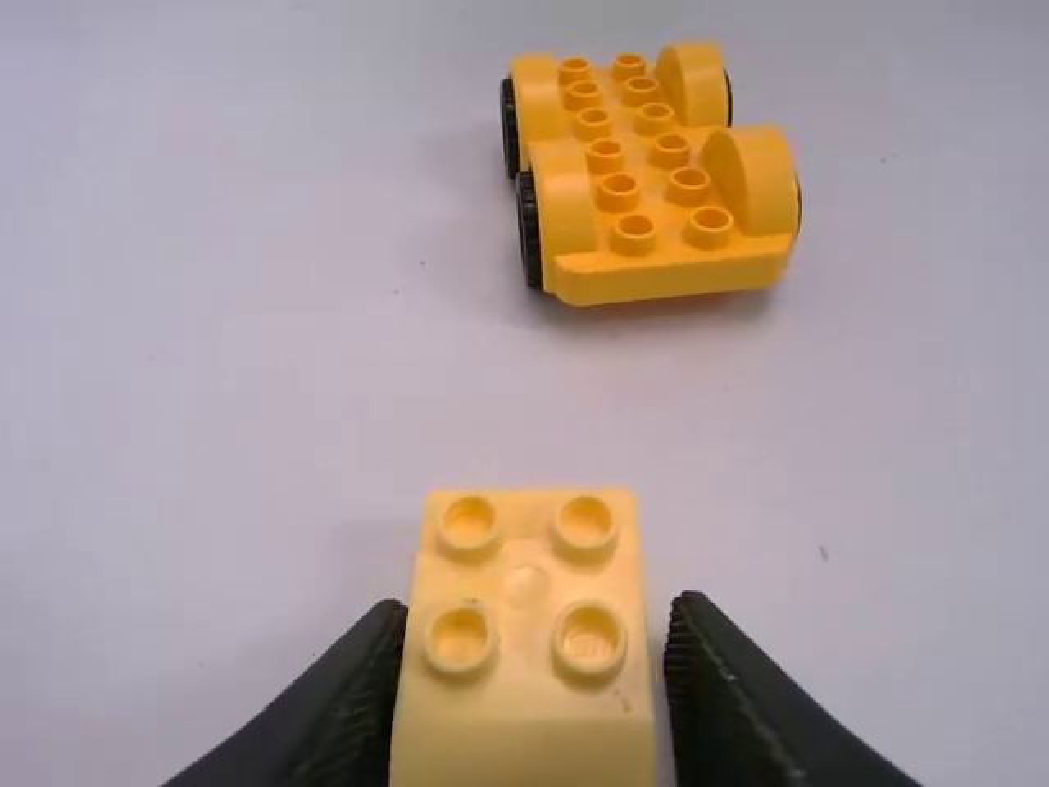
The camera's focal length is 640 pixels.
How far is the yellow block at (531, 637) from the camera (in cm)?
8.4
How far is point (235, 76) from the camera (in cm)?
23.9
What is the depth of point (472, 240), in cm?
17.0
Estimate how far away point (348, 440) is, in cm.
12.9
